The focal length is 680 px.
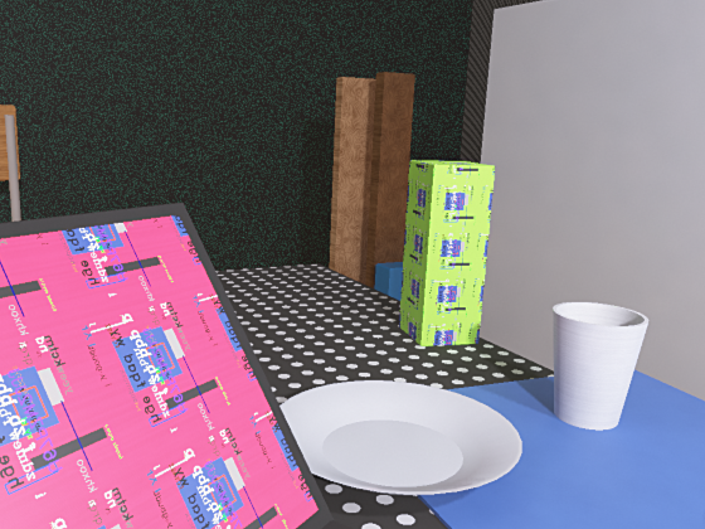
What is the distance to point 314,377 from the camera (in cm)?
65.5

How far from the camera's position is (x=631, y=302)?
1.032 meters

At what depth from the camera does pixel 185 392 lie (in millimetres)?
359

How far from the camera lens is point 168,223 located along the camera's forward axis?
405 millimetres

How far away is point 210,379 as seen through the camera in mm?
377

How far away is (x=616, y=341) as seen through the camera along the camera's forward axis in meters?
0.540

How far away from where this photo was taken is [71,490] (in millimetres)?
288

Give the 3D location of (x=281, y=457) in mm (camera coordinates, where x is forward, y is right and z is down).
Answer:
(391, -42, 113)

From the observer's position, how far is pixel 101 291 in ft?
1.136

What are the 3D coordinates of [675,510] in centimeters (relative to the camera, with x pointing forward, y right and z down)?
(45.1, 21.1, 16.2)

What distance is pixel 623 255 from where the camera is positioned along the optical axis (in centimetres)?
103.9

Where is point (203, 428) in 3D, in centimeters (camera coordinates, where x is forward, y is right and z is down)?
(35.7, -8.0, 8.8)

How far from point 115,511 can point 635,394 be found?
1.671 feet
